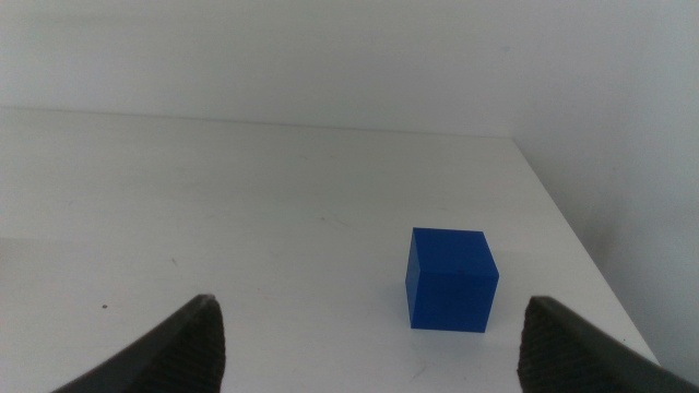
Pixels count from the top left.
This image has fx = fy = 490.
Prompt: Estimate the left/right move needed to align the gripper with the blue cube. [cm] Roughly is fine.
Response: right: 6

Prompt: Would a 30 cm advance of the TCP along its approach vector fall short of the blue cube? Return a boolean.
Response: false

